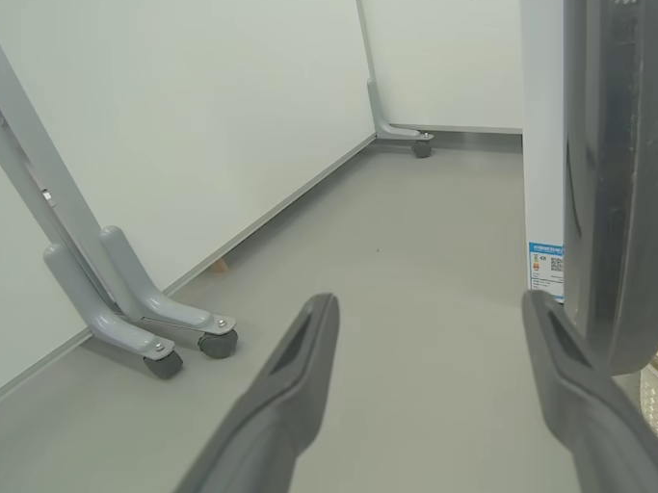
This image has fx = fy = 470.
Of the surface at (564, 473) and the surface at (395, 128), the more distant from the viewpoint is the surface at (395, 128).
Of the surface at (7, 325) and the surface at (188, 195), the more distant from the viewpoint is the surface at (188, 195).
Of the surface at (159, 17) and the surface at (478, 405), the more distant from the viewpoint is the surface at (159, 17).
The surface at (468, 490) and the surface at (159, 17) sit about 89.9cm from each other.
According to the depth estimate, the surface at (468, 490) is 49.2cm from the camera.
